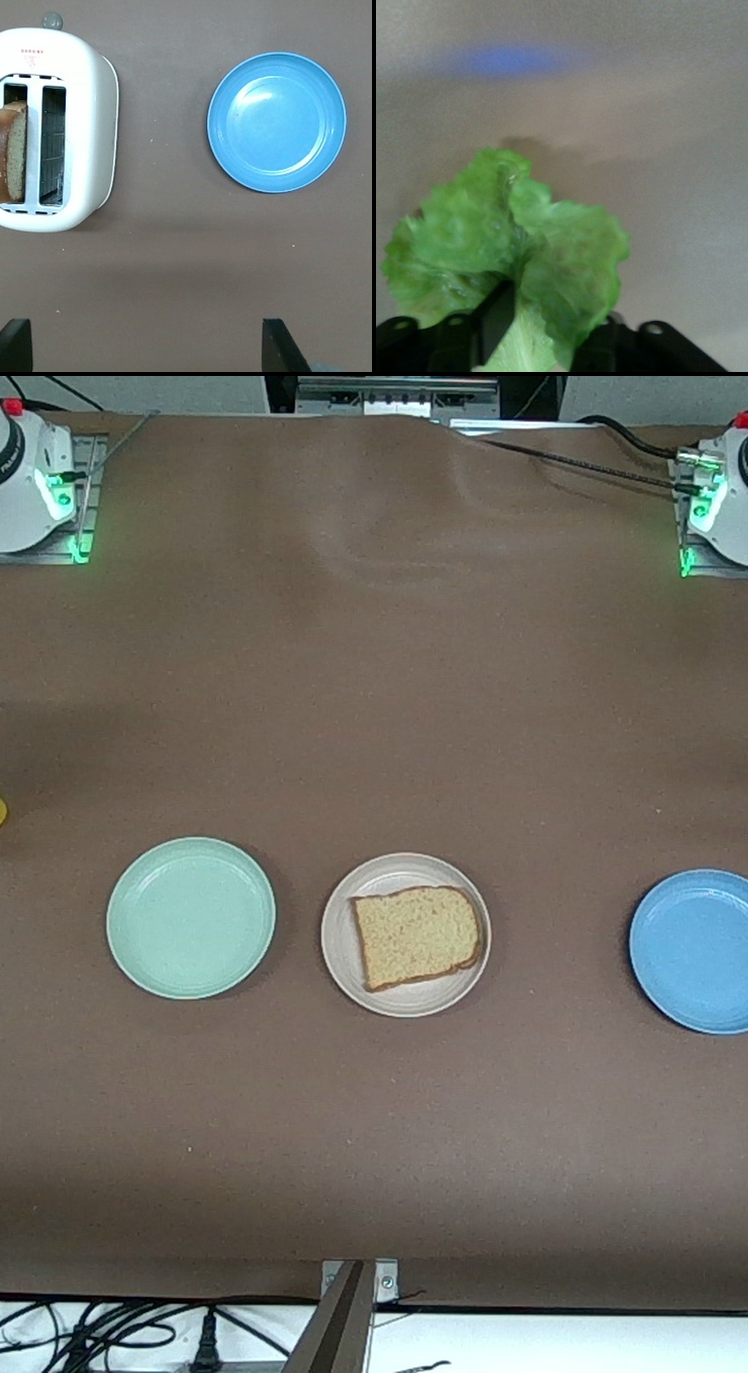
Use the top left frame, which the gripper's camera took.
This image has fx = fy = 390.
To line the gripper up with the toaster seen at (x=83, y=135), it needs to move 8.5 cm to the left.
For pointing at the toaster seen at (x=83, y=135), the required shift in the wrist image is up.
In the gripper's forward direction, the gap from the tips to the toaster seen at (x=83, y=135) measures 26.0 cm.
